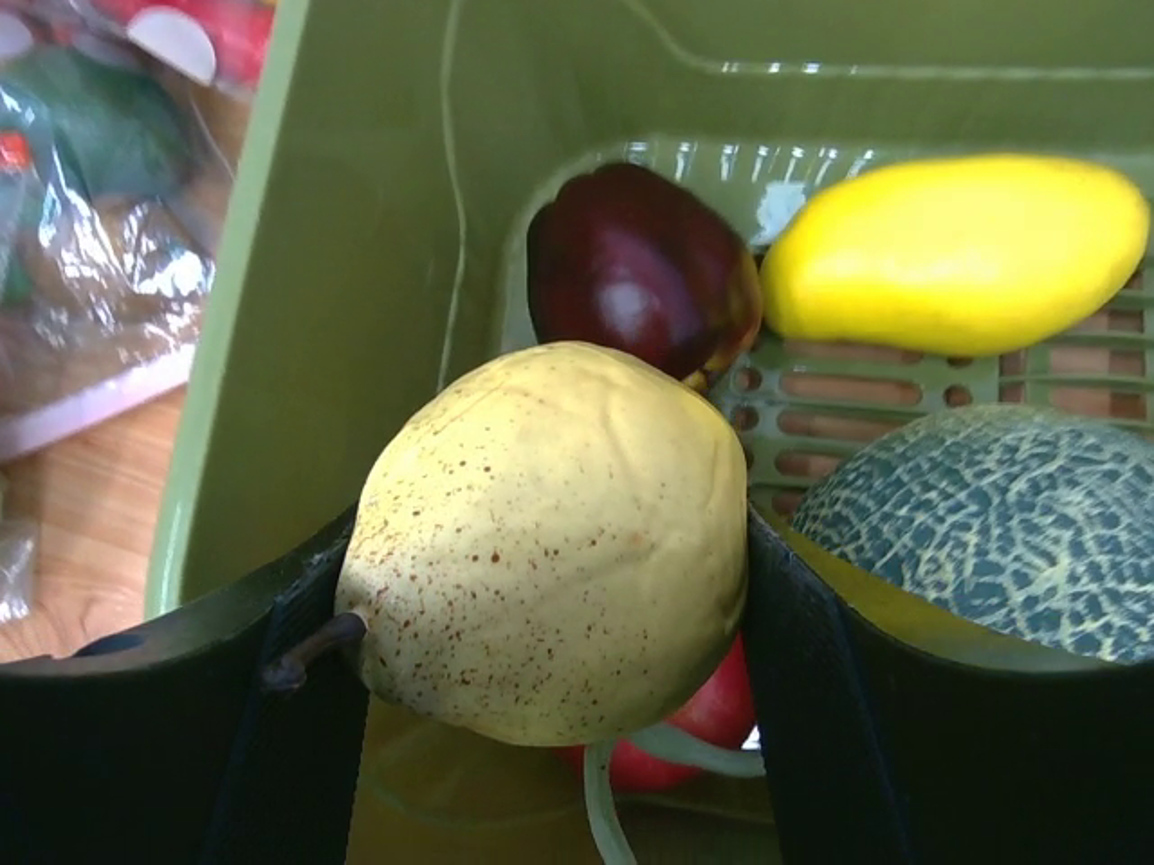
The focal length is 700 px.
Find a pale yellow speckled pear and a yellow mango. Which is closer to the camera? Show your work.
Pale yellow speckled pear: pixel (549, 541), depth ≈ 9.9 cm
Yellow mango: pixel (954, 253), depth ≈ 20.9 cm
Comparison: 9.9 < 20.9
Closer: pale yellow speckled pear
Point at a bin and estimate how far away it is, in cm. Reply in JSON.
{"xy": [289, 327], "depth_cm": 15.3}
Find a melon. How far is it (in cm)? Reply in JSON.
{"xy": [1010, 523], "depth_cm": 13.9}
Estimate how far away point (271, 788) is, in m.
0.09
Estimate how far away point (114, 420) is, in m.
0.33
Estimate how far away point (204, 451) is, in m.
0.13
